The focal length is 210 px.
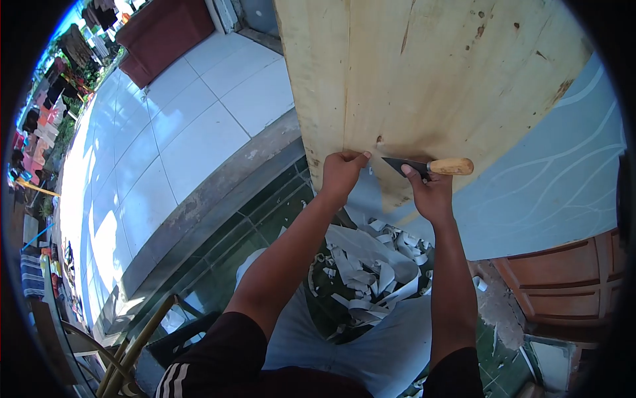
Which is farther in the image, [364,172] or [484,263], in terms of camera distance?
[484,263]

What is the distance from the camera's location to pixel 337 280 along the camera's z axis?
2.553 feet

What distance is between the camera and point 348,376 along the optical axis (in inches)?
14.59

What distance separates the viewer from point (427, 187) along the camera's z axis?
0.321m

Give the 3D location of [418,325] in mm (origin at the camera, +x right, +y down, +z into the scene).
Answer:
(266, 333, 426)

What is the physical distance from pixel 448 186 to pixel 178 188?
2.977 ft

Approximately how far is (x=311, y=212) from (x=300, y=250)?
71 mm

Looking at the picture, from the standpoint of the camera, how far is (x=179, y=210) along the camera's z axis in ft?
2.198

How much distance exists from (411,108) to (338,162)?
174 millimetres

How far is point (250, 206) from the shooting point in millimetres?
854

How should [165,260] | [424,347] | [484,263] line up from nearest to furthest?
[424,347], [165,260], [484,263]

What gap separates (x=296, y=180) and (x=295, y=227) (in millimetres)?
588

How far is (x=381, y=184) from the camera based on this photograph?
52.3cm

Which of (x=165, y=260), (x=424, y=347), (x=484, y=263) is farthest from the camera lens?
(x=484, y=263)

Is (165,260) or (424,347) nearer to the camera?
(424,347)

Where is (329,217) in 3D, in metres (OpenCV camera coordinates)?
(0.020, 0.031, 0.391)

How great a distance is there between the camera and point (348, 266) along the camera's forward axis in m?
0.796

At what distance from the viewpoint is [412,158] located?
350 mm

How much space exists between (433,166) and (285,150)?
1.830 feet

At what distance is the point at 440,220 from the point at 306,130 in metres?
0.342

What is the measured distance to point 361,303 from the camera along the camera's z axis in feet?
2.389

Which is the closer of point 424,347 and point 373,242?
point 424,347

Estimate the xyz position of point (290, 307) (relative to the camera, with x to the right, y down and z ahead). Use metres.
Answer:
(-0.074, 0.275, 0.479)
